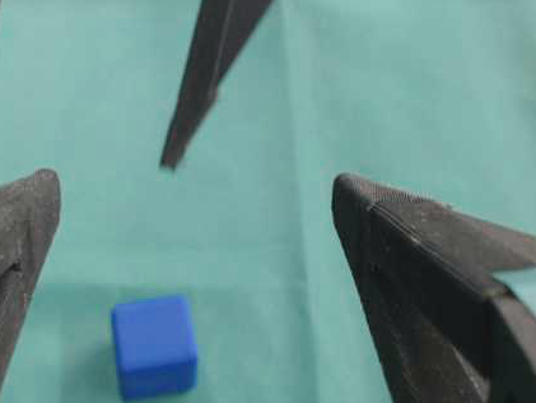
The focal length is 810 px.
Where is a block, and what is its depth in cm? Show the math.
Pixel: (153, 346)
Edges: (148, 299), (161, 395)
Apparent size = sqrt((161 - 148)**2 + (395 - 299)**2) = 97 px
True size ~ 5.0 cm
Distance = focal length * true size / apparent size = 810 * 5.0 / 97 = 41.8 cm
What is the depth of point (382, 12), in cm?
60.4
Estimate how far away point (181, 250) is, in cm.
47.2
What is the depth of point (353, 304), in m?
0.455
